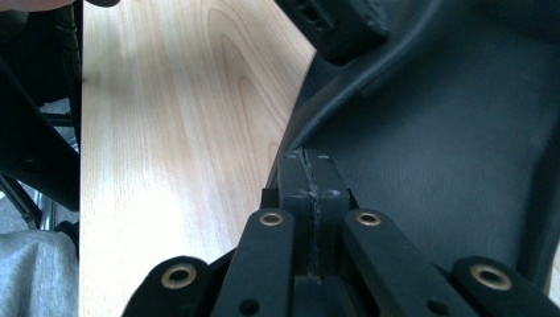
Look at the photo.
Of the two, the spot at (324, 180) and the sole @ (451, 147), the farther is the sole @ (451, 147).
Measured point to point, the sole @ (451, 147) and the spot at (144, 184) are 0.164 m apart.
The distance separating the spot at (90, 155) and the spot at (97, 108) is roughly 0.043 m.
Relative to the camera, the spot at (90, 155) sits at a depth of 0.196 m.
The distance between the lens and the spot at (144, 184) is 0.171 m.
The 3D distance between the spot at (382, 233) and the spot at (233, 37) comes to 0.189 m.
